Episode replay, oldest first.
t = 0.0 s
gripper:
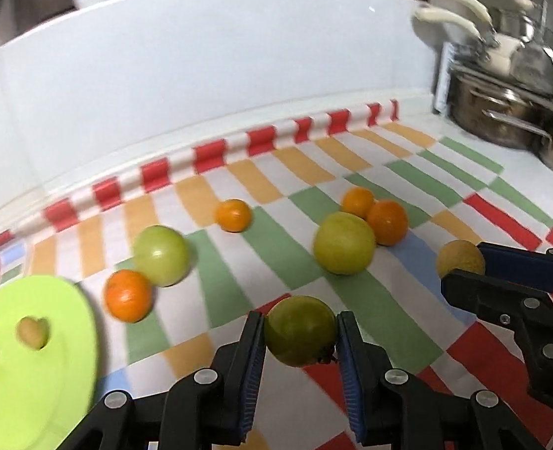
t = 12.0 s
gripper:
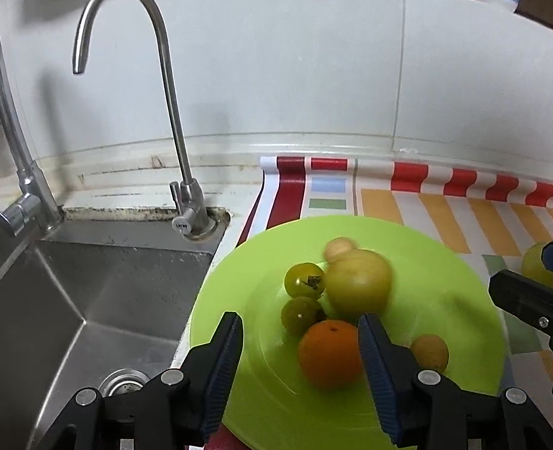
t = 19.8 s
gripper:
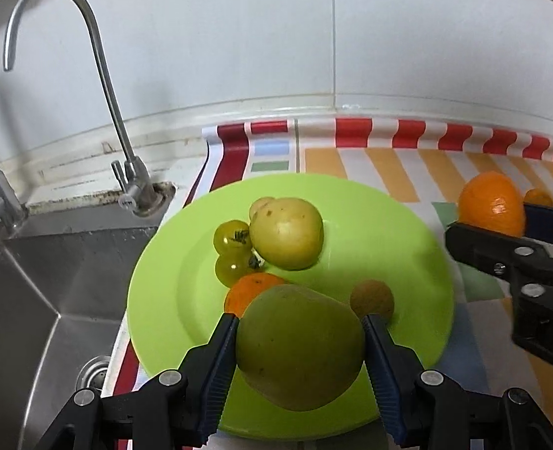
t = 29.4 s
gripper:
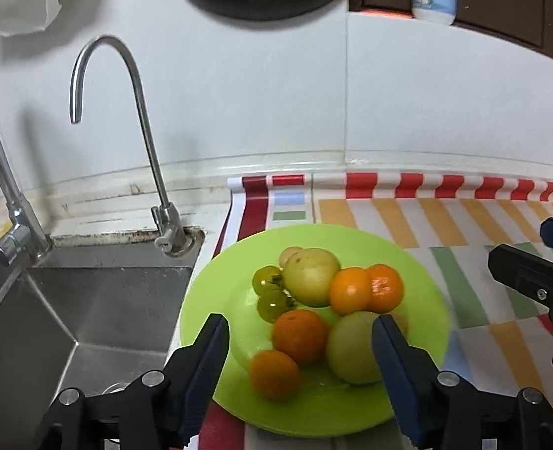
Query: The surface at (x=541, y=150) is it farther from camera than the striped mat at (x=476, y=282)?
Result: Yes.
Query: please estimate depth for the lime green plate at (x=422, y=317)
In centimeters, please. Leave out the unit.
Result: 22.0
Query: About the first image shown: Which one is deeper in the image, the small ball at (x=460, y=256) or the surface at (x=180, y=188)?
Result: surface at (x=180, y=188)
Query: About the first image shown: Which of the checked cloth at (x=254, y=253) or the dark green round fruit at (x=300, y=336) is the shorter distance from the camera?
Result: dark green round fruit
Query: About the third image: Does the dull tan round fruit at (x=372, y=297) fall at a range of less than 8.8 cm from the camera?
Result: No.
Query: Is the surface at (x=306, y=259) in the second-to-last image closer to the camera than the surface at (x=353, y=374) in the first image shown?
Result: No.
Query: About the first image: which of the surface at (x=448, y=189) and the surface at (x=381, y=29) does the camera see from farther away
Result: surface at (x=381, y=29)
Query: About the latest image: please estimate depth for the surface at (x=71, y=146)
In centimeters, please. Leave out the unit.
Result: 39.5
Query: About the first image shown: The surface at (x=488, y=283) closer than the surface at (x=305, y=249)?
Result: Yes.
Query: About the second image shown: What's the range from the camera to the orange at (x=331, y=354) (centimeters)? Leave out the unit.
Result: 15.1
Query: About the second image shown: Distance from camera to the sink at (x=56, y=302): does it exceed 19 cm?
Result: Yes.
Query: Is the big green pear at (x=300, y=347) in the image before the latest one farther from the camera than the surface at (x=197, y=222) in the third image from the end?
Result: No.
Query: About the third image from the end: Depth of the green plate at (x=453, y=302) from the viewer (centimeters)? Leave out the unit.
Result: 19.8
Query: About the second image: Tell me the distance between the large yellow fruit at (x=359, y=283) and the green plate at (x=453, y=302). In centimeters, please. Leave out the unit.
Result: 8.6
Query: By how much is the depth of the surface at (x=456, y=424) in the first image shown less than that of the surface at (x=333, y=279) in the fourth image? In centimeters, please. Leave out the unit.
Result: 16.3
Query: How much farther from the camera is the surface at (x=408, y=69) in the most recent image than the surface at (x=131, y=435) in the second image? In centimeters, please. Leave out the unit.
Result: 26.1
